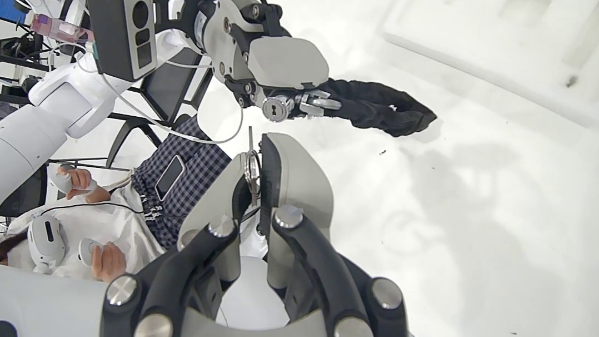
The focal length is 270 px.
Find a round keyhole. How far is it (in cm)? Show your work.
Location: (273, 109)
Edge pixels: (265, 100), (284, 119)
Size in the image = √((284 − 265)² + (119 − 100)²) = 27 px
True size ≈ 1.8 cm
Depth = focal length × true size / size in the image = 270 × 1.8 / 27 = 18.0 cm
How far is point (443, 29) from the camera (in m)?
0.377
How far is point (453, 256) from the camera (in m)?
0.382
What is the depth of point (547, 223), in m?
0.317
